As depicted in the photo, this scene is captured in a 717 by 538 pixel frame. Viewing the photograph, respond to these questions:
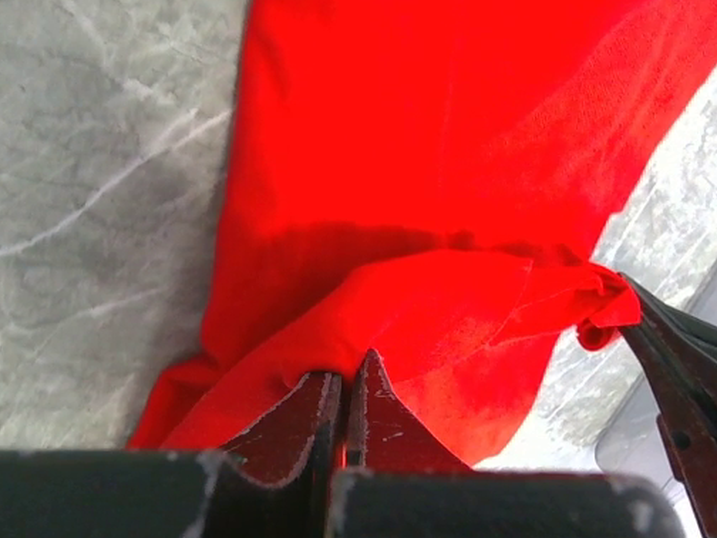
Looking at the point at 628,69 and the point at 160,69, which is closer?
the point at 160,69

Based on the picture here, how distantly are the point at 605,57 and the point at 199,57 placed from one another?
17.0 cm

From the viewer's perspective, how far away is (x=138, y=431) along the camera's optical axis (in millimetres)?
200

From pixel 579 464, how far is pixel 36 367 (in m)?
0.614

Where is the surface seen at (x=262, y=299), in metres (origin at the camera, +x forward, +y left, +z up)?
(0.192, 0.033, -0.011)

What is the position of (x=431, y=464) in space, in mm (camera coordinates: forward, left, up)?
(77, -10, -28)

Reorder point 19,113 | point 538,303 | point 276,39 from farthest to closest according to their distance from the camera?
point 538,303, point 276,39, point 19,113

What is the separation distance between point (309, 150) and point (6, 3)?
0.275 ft

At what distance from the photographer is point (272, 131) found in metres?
0.167

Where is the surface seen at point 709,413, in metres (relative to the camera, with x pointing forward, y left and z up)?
(0.225, -0.147, -0.061)

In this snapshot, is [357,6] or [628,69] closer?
[357,6]

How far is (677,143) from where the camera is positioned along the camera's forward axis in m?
0.343

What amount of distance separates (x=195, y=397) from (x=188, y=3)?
128 millimetres

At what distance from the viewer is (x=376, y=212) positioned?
20.8 centimetres

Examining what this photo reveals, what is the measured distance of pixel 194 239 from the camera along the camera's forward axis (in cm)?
17.7

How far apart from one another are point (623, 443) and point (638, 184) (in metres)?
0.375

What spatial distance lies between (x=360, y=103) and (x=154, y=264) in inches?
3.23

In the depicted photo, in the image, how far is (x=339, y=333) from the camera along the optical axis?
14.2 centimetres

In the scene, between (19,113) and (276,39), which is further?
(276,39)

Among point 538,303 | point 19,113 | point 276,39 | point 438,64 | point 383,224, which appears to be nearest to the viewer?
point 19,113

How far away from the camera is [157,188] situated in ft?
0.529

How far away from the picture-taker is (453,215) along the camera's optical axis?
0.757 feet

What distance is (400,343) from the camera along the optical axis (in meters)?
0.177
